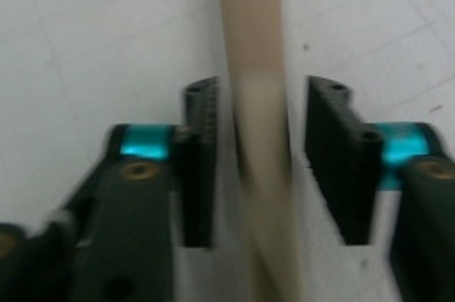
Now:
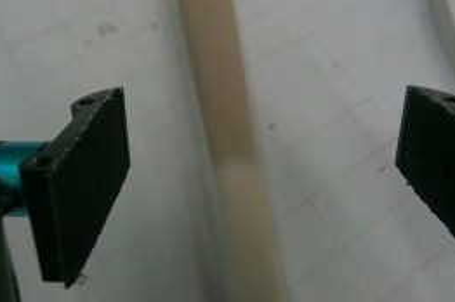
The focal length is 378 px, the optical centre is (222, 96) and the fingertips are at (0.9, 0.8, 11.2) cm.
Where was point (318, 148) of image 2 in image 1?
[359, 77]
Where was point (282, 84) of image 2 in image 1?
out of view
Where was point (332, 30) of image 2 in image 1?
out of view
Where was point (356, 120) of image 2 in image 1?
[411, 49]
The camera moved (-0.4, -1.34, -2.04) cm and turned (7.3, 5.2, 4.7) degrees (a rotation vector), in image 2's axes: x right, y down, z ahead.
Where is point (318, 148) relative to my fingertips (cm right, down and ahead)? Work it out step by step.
Same point in image 1: (359, 77)
Lens distortion: small
Corrected for the turn = (359, 77) rotated by (-7.3, -5.2, -4.7) degrees = (321, 116)
Disparity in y = 116 - 148 = -32 px
Pixels from centre = 116 - 96 = 20 px
Depth = (focal length * move down - pixels from centre * move ahead) / disparity = (378 * (-1.34) - 20 * (-2.04)) / (-32) = (-506.52 - (-40.8)) / (-32) = -465.72 / (-32) = 14.6 cm
Right of the camera = (x - centre x) * depth / focal length = (318 - 222) * 14.6 / 378 = 3.7 cm
Down from the camera = (y - centre y) * depth / focal length = (148 - 96) * 14.6 / 378 = 2.0 cm
From the fingertips = (right, down, depth) - fingertips = (3.7, 2.0, 14.6) - (0.9, 0.8, 11.2) = (2.8, 1.2, 3.4) cm
If I closed now, would that point be between the fingertips? no
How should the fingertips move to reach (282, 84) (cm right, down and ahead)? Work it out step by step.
Same point in image 1: out of view, so can't triangulate
Depth ~ 15.5 cm
Right of the camera = (x - centre x) * depth / focal length = (282 - 222) * 15.5 / 378 = 2.5 cm
Down from the camera = (y - centre y) * depth / focal length = (84 - 96) * 15.5 / 378 = -0.5 cm
From the fingertips = (right, down, depth) - fingertips = (2.5, -0.5, 15.5) - (0.9, 0.8, 11.2) = (1.6, -1.3, 4.3) cm
If I closed now, would that point be between the fingertips? no
